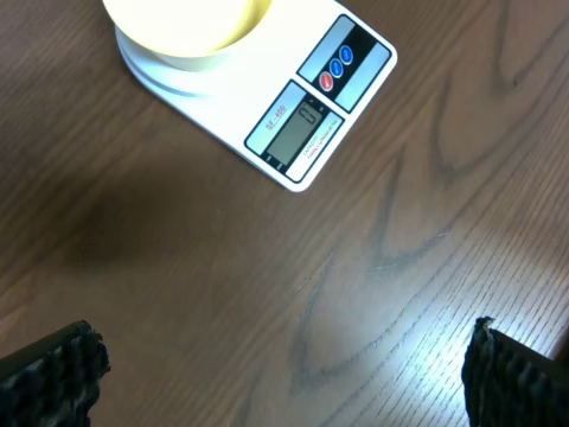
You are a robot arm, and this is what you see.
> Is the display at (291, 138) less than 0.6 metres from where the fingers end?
Yes
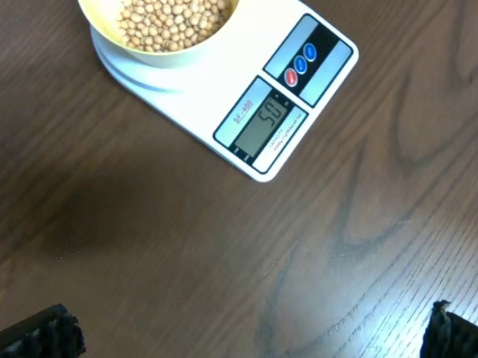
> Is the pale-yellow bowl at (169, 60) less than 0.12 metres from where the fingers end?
No
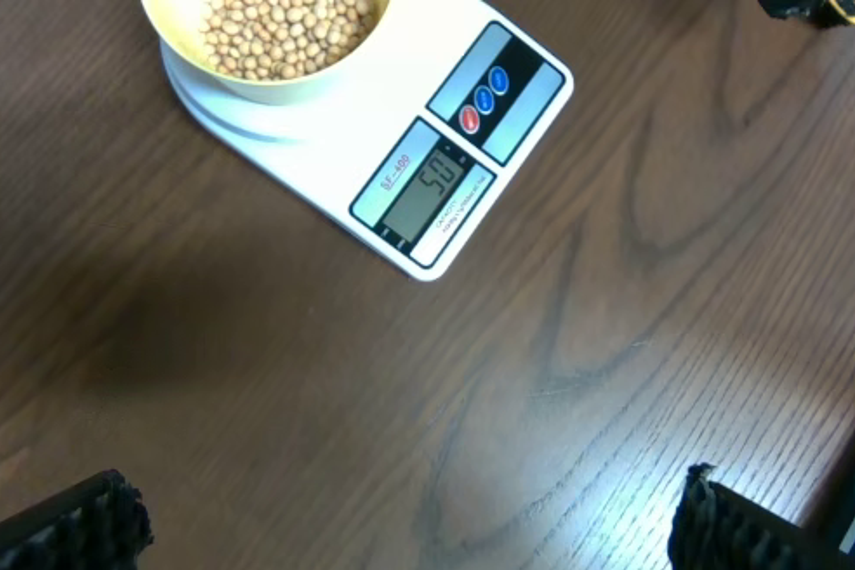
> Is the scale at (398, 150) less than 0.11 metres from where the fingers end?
No
